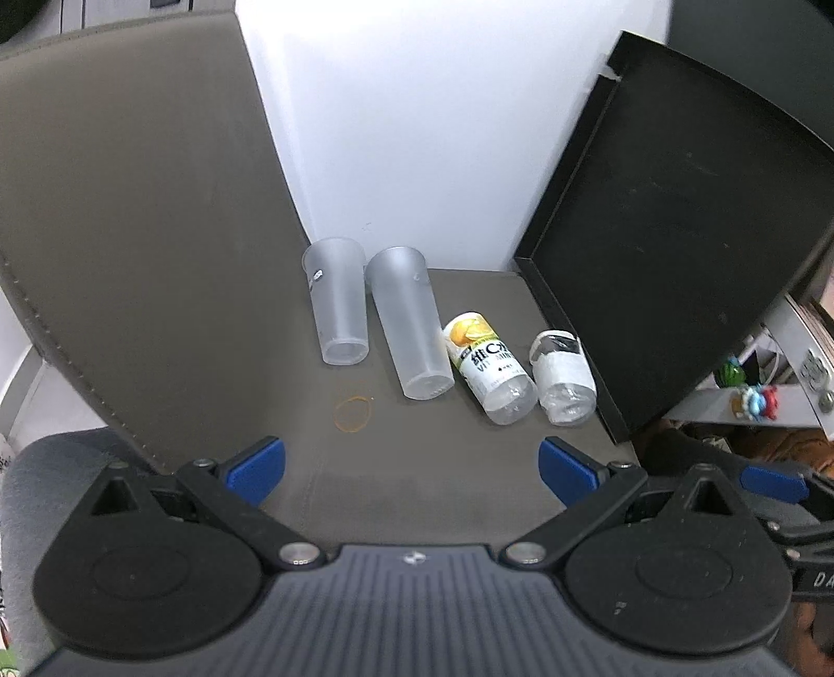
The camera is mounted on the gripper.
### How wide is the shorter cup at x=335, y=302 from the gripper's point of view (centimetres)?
6.6 cm.

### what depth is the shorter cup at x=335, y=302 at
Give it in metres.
0.441 m.

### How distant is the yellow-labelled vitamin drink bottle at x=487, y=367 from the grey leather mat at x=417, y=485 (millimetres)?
140 mm.

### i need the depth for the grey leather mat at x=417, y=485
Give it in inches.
14.1 in.

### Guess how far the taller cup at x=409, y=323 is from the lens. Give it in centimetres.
44.2 cm.

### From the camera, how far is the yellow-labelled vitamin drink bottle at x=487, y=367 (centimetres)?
40.6 cm.

